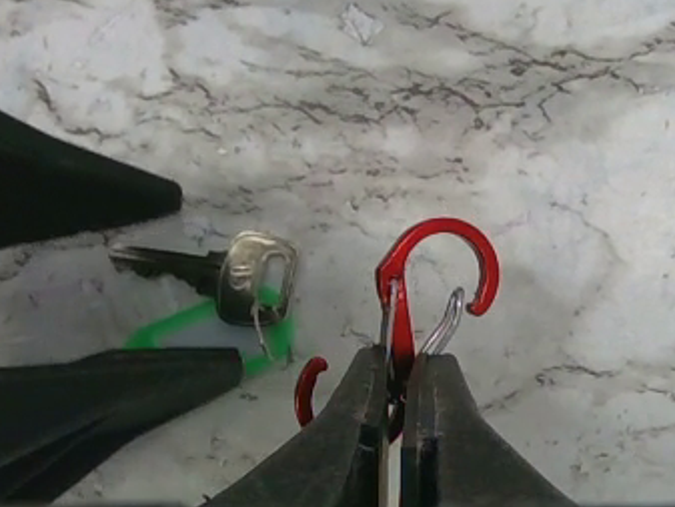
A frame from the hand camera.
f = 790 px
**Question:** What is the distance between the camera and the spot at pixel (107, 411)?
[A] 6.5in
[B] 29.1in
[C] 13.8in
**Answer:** [A]

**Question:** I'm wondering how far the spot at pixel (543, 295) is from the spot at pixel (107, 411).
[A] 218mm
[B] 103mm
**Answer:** [B]

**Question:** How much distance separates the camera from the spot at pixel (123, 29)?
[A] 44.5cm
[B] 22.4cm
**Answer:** [B]

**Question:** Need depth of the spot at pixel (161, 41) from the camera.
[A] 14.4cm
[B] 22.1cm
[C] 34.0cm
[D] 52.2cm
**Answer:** [B]

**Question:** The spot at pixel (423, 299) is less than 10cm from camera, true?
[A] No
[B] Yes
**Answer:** [A]

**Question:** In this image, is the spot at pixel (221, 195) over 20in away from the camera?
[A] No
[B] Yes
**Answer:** [A]

